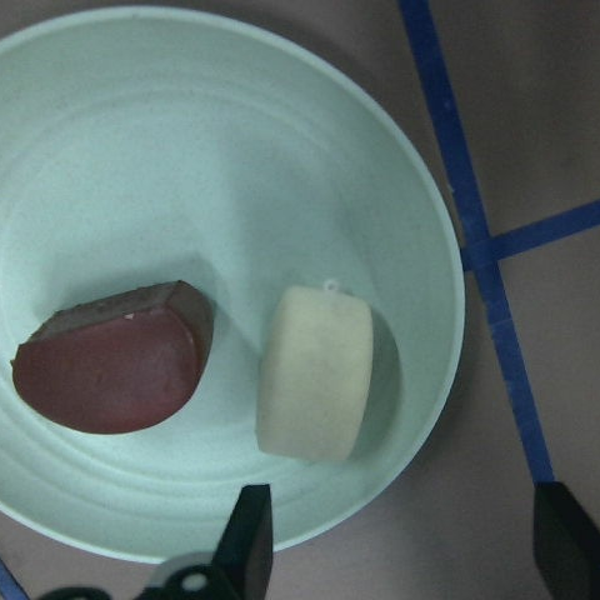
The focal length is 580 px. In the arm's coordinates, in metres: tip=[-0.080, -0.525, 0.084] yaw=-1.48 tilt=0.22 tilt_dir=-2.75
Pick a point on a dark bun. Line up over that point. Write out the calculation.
Dark bun: at (108, 371)
Where the gripper would land: (374, 389)
Offset right in the image ≈ -0.088 m
Offset up in the image ≈ 0.027 m
Image right, in the arm's axes = (cos(yaw), sin(yaw)) = (cos(-1.48), sin(-1.48)) = (0.091, -0.996)
Image up, in the arm's axes = (-sin(yaw), cos(yaw)) = (0.996, 0.091)
Move = offset right × image right + offset up × image up = -0.088 × (0.091, -0.996) + 0.027 × (0.996, 0.091) = (0.019, 0.090) m
Target = tip + move = (-0.080, -0.525) + (0.019, 0.090) = (-0.061, -0.435) m
Length of the move = √(0.019² + 0.090²) = 0.092 m
Lined up before moving (within 0.02 m)? 0.092 ≥ 0.02, so no
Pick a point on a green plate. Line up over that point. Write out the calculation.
Green plate: at (203, 111)
Where the gripper would land: (374, 389)
Offset right in the image ≈ -0.058 m
Offset up in the image ≈ 0.106 m
Image right, in the arm's axes = (cos(yaw), sin(yaw)) = (cos(-1.48), sin(-1.48)) = (0.091, -0.996)
Image up, in the arm's axes = (-sin(yaw), cos(yaw)) = (0.996, 0.091)
Move = offset right × image right + offset up × image up = -0.058 × (0.091, -0.996) + 0.106 × (0.996, 0.091) = (0.100, 0.067) m
Target = tip + move = (-0.080, -0.525) + (0.100, 0.067) = (0.020, -0.458) m
Length of the move = √(0.100² + 0.067²) = 0.120 m
Lined up before moving (within 0.02 m)? 0.120 ≥ 0.02, so no
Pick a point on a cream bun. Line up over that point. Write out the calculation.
Cream bun: at (319, 371)
Where the gripper would land: (374, 389)
Offset right in the image ≈ -0.022 m
Offset up in the image ≈ 0.016 m
Image right, in the arm's axes = (cos(yaw), sin(yaw)) = (cos(-1.48), sin(-1.48)) = (0.091, -0.996)
Image up, in the arm's axes = (-sin(yaw), cos(yaw)) = (0.996, 0.091)
Move = offset right × image right + offset up × image up = -0.022 × (0.091, -0.996) + 0.016 × (0.996, 0.091) = (0.014, 0.023) m
Target = tip + move = (-0.080, -0.525) + (0.014, 0.023) = (-0.066, -0.502) m
Length of the move = √(0.014² + 0.023²) = 0.027 m
Lined up before moving (within 0.02 m)? 0.027 ≥ 0.02, so no
